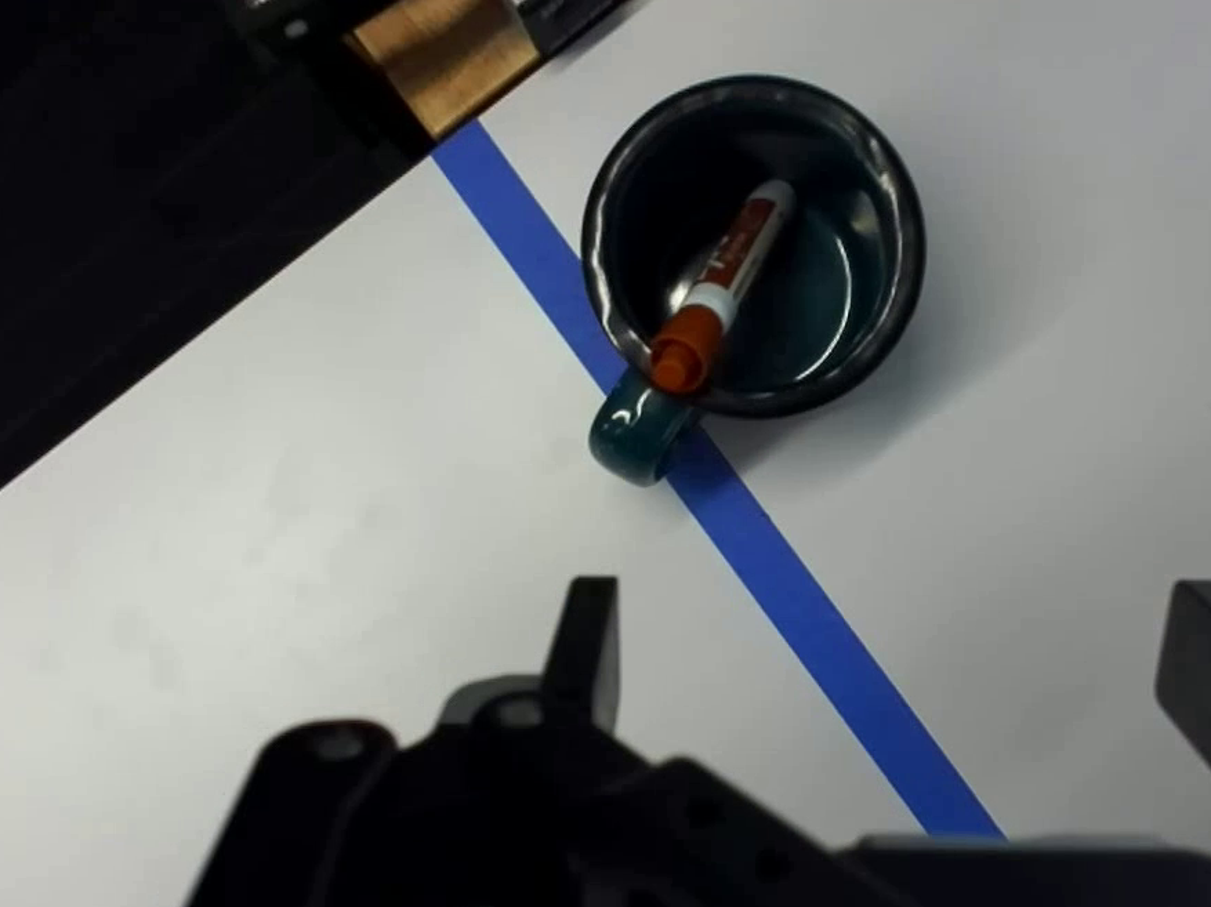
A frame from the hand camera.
Which of the blue tape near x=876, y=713 or the dark teal cup survives longer if the picture is cropped downward from its top?
the blue tape
Which of the dark teal cup or the blue tape survives longer if the picture is cropped downward from its top?
the blue tape
